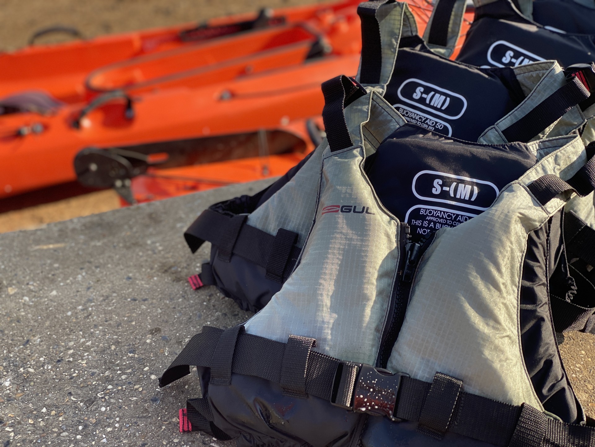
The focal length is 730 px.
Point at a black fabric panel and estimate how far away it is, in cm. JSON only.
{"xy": [543, 327], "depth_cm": 81.2}
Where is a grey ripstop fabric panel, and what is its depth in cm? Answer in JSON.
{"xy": [481, 291], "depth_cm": 78.4}
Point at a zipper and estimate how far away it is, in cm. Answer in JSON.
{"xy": [401, 291], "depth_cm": 83.9}
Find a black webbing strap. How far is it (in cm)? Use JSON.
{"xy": [245, 244], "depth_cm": 99.8}
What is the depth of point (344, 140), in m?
0.909
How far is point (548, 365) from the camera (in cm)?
80.6
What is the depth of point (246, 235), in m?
1.003
